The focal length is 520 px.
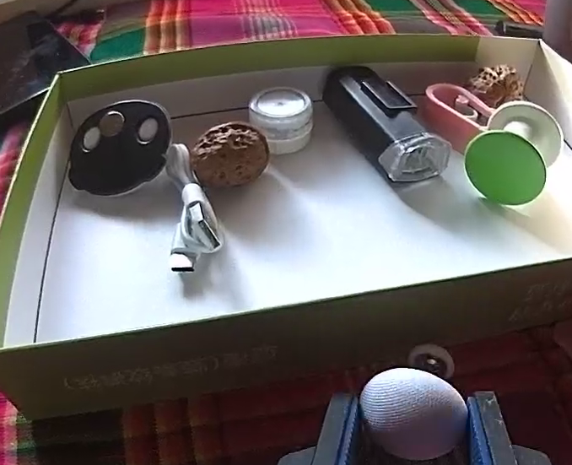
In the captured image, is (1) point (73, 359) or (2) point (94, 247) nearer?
(1) point (73, 359)

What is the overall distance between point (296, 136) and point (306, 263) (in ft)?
0.205

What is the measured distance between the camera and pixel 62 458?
133mm

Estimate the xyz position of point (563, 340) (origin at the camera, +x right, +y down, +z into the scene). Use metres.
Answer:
(0.088, 0.035, 0.148)

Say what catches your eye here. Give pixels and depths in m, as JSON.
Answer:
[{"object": "green box", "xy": [261, 356], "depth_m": 0.134}, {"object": "small grey ball", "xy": [412, 409], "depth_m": 0.105}]

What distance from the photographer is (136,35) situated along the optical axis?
0.319m

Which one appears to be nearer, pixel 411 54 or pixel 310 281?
pixel 310 281

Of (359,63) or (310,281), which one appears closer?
(310,281)

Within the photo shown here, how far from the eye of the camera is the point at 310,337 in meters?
0.132

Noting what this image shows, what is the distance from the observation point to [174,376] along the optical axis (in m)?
0.134

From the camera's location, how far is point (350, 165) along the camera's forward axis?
8.46 inches

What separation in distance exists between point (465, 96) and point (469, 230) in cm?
7.2

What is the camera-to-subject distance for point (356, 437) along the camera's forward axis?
10.5cm

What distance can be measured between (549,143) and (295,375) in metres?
0.139

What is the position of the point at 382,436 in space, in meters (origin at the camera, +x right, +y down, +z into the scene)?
(0.020, 0.046, 0.108)

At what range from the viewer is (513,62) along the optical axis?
0.245m

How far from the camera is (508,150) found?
18.0 cm

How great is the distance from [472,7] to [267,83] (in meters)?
0.230
